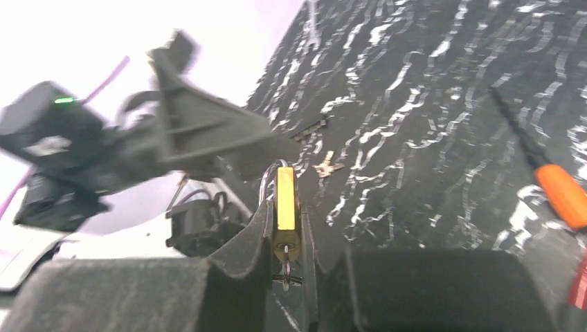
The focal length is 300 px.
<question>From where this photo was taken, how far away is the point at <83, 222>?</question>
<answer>Approximately 12.6 inches.</answer>
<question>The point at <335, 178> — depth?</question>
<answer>Approximately 18.5 inches.</answer>
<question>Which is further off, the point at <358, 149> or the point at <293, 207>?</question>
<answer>The point at <358, 149>.</answer>
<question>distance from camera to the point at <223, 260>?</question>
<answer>Approximately 3.0 inches.</answer>
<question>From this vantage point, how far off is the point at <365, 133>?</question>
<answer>Approximately 18.1 inches.</answer>
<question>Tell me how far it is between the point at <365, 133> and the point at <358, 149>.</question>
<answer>Approximately 1.0 inches.</answer>
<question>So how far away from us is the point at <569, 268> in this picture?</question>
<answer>Approximately 10.6 inches.</answer>
